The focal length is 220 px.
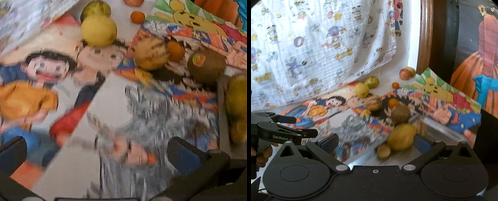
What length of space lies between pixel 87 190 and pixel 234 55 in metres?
0.420

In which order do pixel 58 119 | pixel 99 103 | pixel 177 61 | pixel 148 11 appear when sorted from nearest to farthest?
pixel 58 119
pixel 99 103
pixel 177 61
pixel 148 11

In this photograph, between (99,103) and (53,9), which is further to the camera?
(53,9)

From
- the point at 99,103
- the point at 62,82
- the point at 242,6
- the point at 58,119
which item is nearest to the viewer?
the point at 58,119

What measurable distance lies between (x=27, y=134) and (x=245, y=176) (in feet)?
0.621

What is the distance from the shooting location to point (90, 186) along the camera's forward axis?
0.172 metres

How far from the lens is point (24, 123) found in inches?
8.23

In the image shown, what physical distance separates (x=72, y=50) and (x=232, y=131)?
0.262 m

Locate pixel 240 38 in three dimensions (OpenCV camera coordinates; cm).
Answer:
(35.6, -17.5, 57.7)

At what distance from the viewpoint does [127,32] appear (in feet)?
1.435

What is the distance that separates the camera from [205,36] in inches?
18.25

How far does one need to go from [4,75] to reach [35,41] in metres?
0.091

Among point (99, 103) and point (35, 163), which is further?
point (99, 103)

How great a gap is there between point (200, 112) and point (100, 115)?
0.136 m

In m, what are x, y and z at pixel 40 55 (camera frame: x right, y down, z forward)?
(-0.122, -0.066, 0.306)

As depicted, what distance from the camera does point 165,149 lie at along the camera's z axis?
225 millimetres

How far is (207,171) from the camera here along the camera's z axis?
0.263 feet

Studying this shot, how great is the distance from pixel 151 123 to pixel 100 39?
0.551 ft

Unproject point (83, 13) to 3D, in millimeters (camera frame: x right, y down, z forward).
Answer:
(-75, -169, 399)

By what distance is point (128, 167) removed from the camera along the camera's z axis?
0.651 feet

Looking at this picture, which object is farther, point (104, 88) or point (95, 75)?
point (95, 75)

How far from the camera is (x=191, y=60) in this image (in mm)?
334

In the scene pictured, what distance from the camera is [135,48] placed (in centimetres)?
32.3
